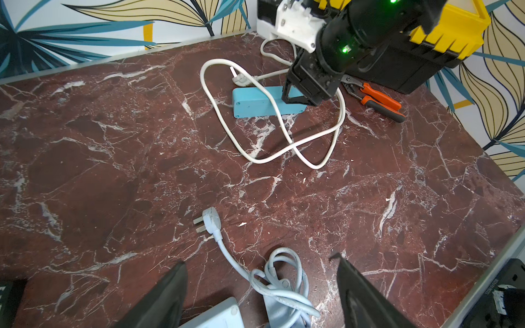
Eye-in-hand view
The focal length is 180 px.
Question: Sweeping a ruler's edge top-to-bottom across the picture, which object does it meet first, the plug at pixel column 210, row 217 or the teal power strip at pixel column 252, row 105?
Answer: The teal power strip

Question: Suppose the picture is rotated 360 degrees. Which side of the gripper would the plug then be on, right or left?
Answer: Left

